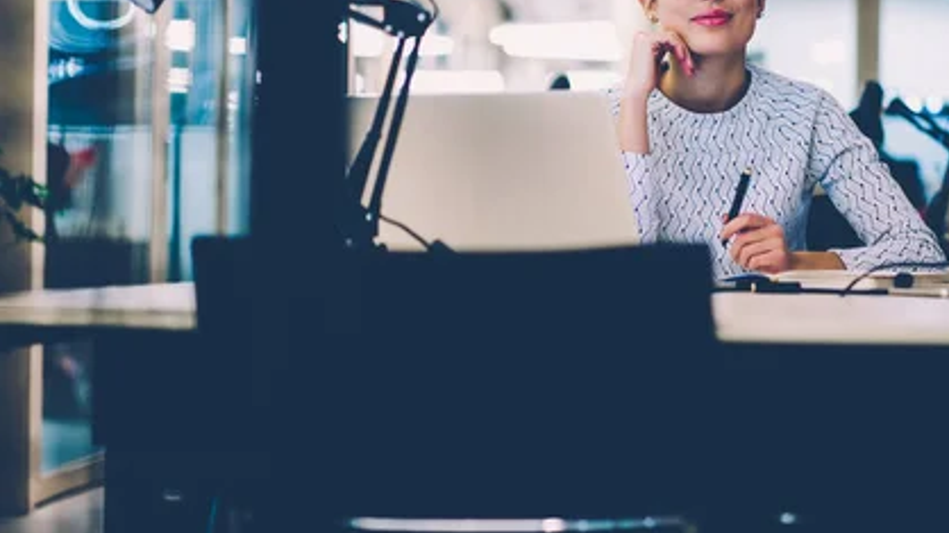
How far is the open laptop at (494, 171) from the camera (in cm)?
180.4
